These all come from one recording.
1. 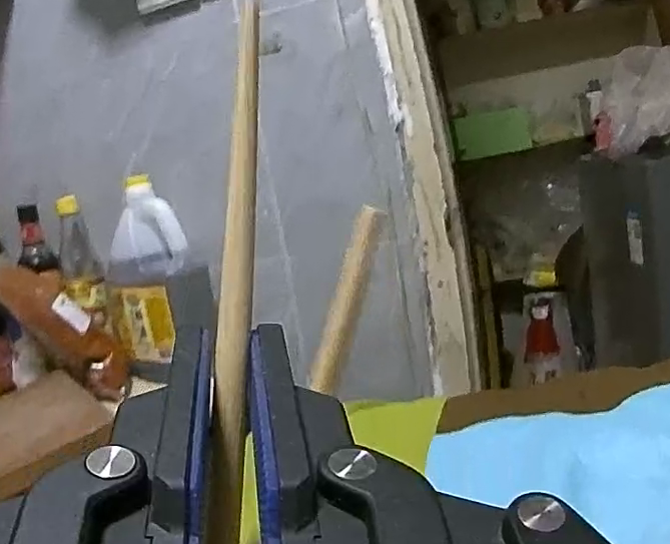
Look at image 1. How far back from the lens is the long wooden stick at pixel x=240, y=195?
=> 15.1 cm.
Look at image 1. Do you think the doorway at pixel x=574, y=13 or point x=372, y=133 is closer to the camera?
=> Point x=372, y=133.
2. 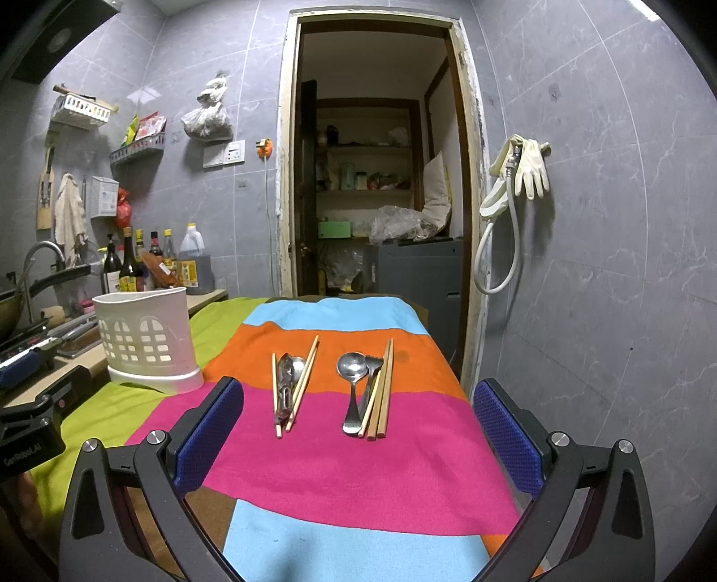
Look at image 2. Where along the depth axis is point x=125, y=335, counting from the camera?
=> 26.4 cm.
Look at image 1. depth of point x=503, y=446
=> 39.9 cm.
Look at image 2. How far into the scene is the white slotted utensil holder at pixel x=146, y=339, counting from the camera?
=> 26.9 cm.
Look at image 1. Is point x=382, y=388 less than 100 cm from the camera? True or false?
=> True.
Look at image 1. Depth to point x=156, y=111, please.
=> 75.3 cm.
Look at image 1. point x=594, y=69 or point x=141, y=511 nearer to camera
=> Point x=141, y=511.
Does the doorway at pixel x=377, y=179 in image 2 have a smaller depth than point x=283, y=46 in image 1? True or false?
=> False.
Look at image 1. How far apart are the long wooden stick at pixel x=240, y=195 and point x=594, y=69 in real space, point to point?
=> 197.5 cm.
